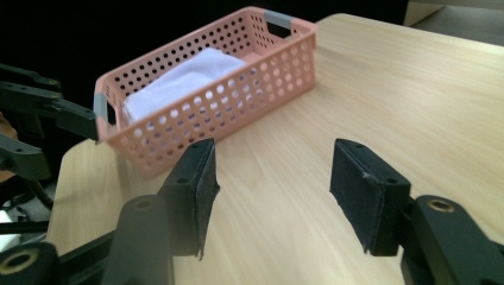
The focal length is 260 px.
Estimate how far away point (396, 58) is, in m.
0.368
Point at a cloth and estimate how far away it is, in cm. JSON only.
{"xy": [190, 76], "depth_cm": 42.3}
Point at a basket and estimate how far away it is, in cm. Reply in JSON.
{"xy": [238, 101], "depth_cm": 32.9}
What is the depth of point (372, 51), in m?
0.399
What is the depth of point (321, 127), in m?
0.311
